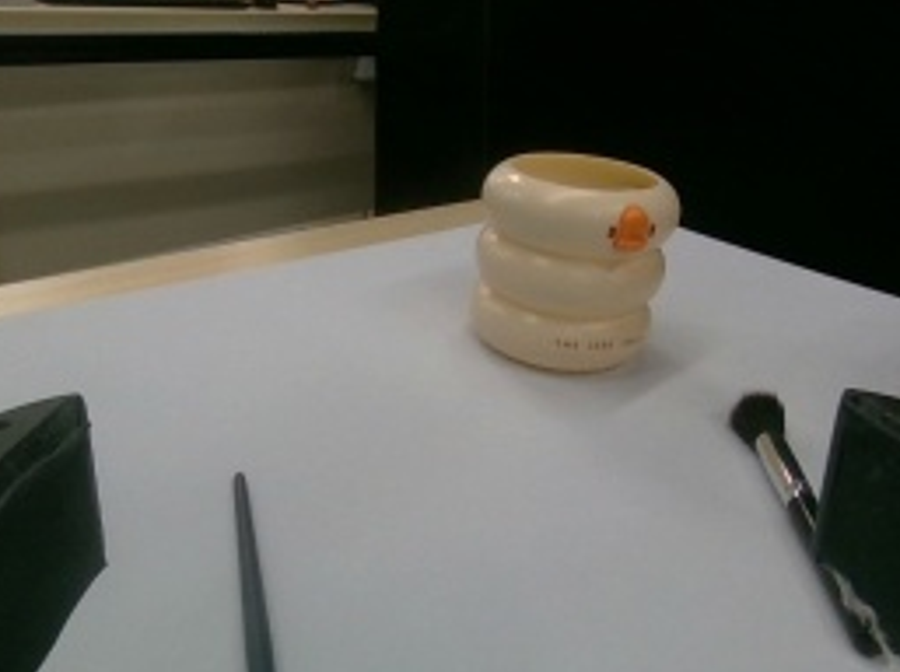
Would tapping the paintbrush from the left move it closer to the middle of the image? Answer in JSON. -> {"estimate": "yes"}
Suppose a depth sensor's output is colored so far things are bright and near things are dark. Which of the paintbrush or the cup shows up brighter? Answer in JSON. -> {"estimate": "the cup"}
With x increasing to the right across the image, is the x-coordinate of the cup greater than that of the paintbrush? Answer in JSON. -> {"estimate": "yes"}
